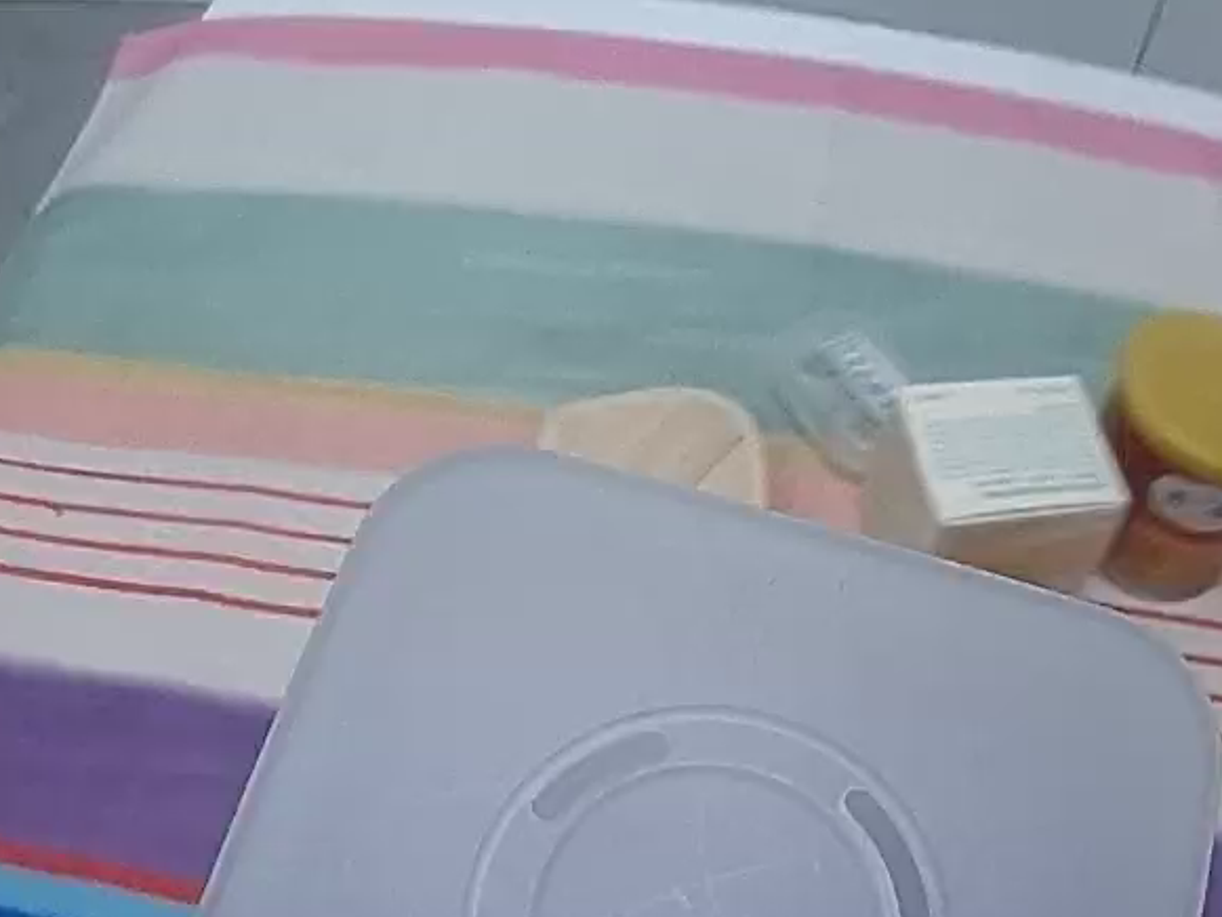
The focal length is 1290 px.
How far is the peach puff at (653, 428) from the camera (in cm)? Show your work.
Physical span ≈ 6.0 cm
Edge pixels: (560, 404), (767, 459)
Apparent span = √((767 − 560)² + (459 − 404)²) = 214 px
Depth = focal length × physical span / apparent span = 1290 × 6.0 / 214 = 36.2 cm
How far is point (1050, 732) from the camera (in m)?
0.105
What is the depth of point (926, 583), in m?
0.110
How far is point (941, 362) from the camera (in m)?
0.396
